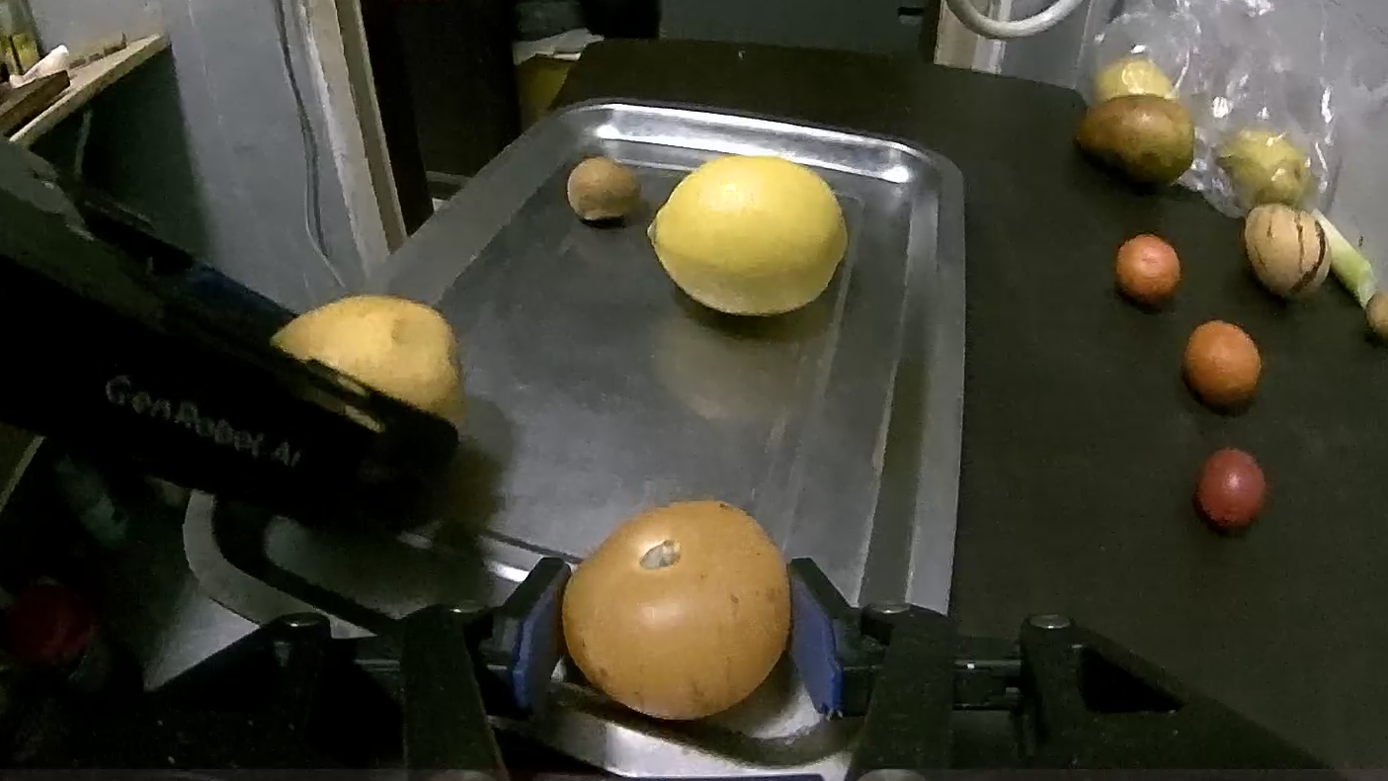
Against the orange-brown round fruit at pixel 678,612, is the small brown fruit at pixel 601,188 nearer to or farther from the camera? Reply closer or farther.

farther

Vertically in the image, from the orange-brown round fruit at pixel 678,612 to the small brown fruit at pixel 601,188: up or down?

up

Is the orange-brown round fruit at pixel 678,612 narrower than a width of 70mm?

yep

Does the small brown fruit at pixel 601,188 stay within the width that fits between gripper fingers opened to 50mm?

yep

